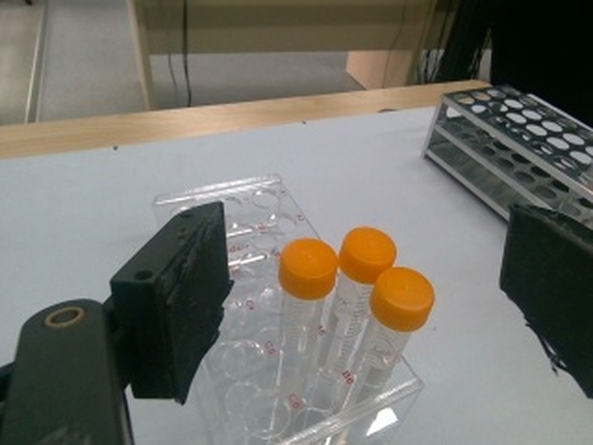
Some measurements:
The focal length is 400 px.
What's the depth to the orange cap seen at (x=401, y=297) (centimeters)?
13.4 cm.

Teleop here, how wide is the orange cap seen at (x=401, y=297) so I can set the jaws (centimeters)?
2.0 cm.

